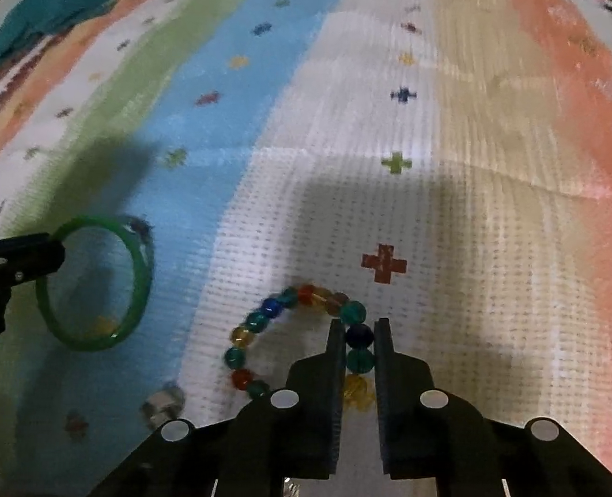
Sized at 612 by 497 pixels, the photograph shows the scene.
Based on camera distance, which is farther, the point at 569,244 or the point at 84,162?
the point at 84,162

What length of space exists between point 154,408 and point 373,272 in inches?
4.77

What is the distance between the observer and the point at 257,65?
0.257 metres

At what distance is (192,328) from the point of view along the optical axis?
159mm

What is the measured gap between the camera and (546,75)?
0.701 ft

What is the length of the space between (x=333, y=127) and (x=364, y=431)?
165mm

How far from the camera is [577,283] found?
134mm

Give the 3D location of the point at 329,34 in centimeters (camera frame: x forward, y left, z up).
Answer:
(26.7, -1.4, 18.4)

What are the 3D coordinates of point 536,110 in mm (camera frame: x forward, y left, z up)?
(193, -155, 97)

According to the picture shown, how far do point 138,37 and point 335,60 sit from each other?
27.6cm

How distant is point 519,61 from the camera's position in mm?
226

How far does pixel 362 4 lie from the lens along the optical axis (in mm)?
297

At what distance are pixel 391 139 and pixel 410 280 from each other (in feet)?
0.285

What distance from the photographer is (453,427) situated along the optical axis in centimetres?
6.1

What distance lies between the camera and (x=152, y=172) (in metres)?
0.216

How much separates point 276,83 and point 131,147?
11.8 cm

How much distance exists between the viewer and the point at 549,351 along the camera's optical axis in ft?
0.405

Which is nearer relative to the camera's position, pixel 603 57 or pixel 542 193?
pixel 542 193

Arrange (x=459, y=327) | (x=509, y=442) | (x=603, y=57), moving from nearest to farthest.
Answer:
1. (x=509, y=442)
2. (x=459, y=327)
3. (x=603, y=57)

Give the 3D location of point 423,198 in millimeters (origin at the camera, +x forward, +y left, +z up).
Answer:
(170, -58, 25)

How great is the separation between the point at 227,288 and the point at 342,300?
5.5 cm

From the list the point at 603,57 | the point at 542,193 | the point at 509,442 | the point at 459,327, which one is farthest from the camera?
the point at 603,57

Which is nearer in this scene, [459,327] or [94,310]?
[459,327]
